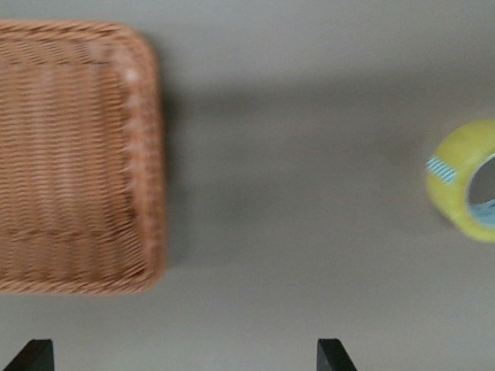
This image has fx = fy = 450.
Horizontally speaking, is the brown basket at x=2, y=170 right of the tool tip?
no

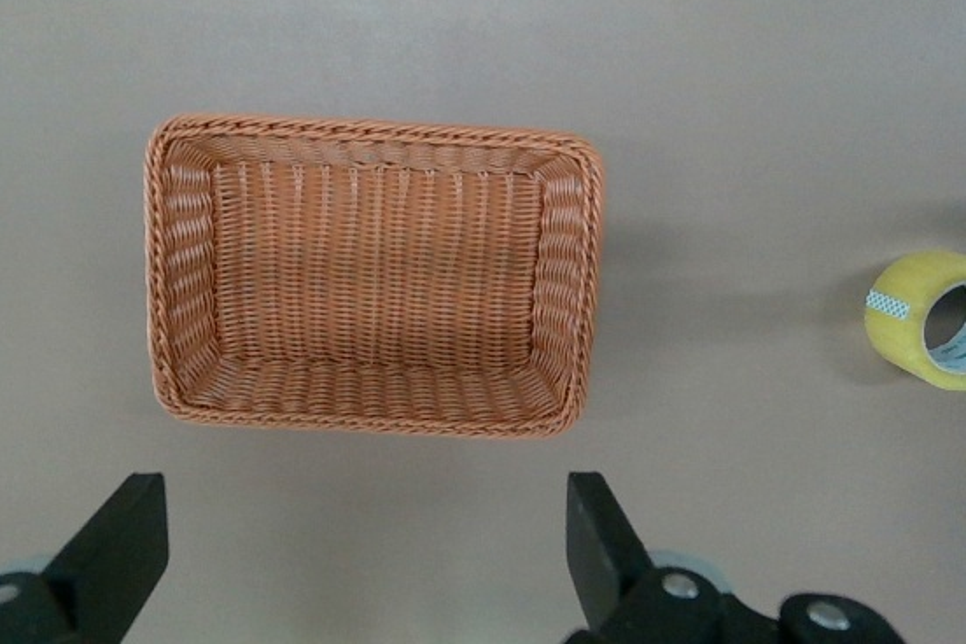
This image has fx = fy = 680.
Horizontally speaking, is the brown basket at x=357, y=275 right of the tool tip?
no

